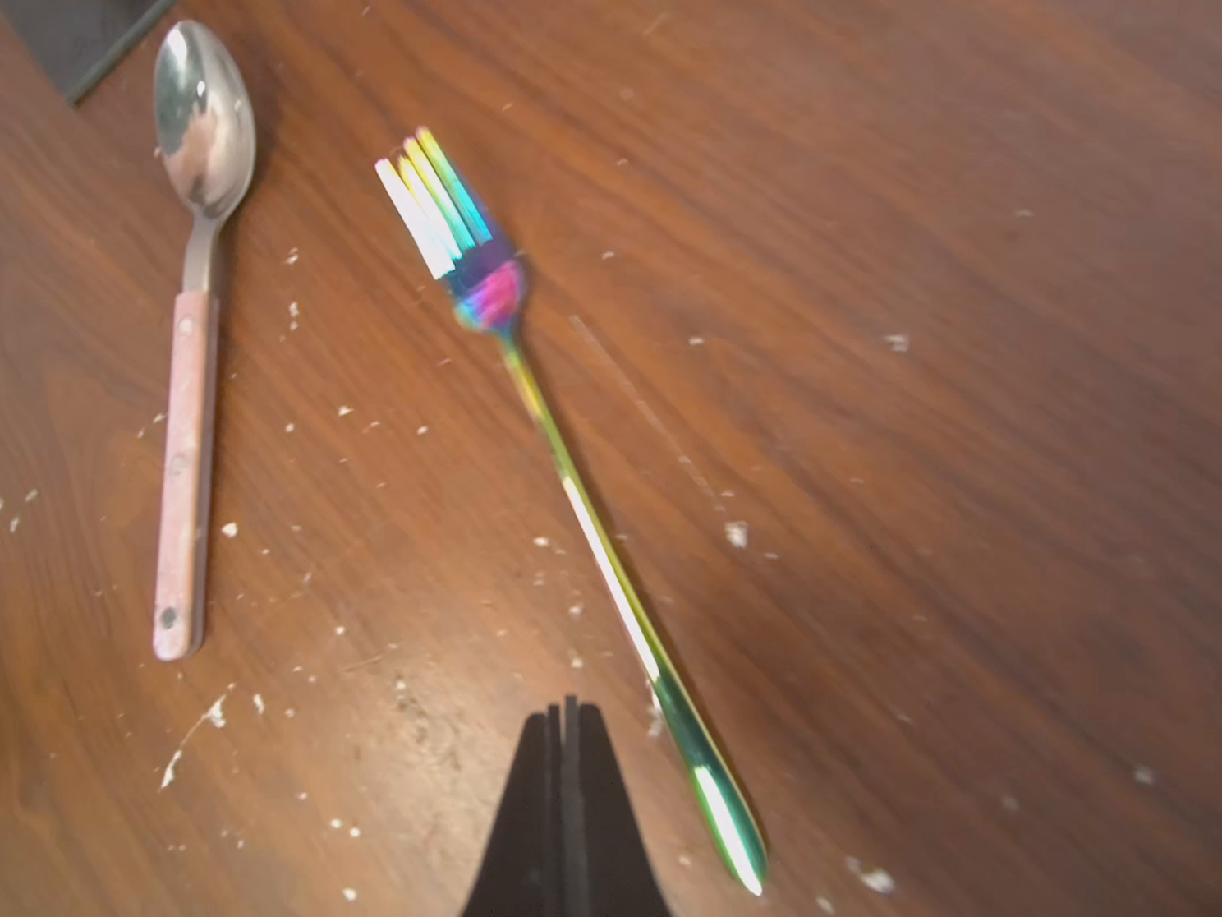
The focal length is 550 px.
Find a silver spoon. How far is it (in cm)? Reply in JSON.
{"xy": [205, 127], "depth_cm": 20.1}
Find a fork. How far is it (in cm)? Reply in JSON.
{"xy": [468, 254], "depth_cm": 18.2}
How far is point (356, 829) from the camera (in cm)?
16.1
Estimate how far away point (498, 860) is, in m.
0.063
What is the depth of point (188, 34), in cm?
19.8
